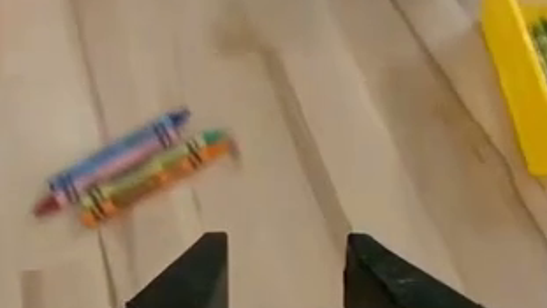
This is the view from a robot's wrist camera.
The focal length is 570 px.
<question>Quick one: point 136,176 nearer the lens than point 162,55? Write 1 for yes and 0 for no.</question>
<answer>1</answer>
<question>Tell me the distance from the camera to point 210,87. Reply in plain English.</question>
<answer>Somewhere near 14.0 inches.</answer>
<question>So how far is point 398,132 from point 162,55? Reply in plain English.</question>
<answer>~6.1 inches</answer>
